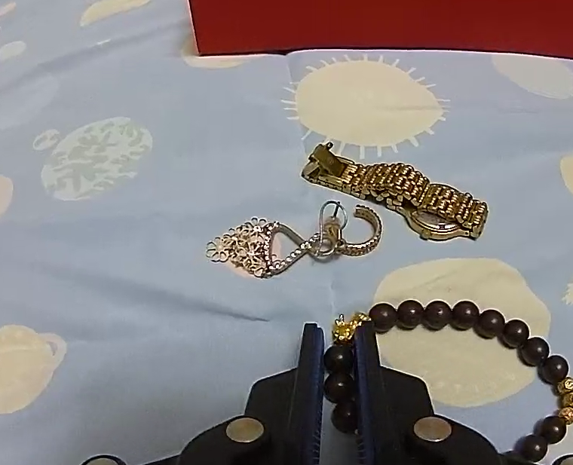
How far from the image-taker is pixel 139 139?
0.614 feet

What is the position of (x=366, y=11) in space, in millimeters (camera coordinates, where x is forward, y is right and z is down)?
(198, 35, -103)

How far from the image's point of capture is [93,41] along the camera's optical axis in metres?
0.247

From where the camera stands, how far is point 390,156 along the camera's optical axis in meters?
0.170

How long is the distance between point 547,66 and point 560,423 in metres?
0.183

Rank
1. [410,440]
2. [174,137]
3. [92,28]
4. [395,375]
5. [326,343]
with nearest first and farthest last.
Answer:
1. [410,440]
2. [395,375]
3. [326,343]
4. [174,137]
5. [92,28]

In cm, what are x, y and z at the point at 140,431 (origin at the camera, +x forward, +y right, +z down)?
(11.6, -4.1, 5.4)

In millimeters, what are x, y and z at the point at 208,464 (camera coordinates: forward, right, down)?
(70, -14, 38)

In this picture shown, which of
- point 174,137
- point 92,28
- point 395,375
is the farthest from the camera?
point 92,28

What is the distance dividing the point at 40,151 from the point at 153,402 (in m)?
0.131

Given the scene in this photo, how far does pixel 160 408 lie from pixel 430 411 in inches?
2.87

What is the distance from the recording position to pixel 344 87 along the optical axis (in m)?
0.197

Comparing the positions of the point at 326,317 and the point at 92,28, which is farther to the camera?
the point at 92,28

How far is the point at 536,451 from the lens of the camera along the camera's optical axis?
0.326 feet

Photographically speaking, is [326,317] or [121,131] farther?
[121,131]

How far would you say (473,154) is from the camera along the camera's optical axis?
0.551 ft

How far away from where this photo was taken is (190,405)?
0.393 ft

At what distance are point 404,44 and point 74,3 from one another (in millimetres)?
244

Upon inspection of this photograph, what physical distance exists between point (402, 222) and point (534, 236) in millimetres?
46

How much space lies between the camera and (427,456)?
72 mm

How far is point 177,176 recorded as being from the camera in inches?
6.78

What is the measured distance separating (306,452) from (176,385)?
57mm
